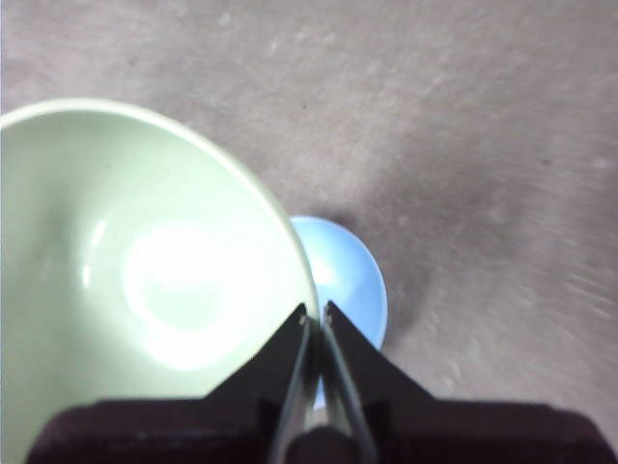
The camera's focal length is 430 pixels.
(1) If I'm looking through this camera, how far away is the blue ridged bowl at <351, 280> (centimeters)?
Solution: 32.2cm.
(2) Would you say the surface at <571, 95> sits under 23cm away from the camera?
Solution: no
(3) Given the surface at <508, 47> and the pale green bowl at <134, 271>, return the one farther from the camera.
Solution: It's the surface at <508, 47>.
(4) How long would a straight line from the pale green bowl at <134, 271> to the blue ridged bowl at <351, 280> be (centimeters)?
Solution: Estimated: 17.3cm.
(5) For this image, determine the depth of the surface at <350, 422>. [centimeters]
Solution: Depth: 8.3cm.
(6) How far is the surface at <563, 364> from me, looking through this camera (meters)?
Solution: 0.304m, roughly.
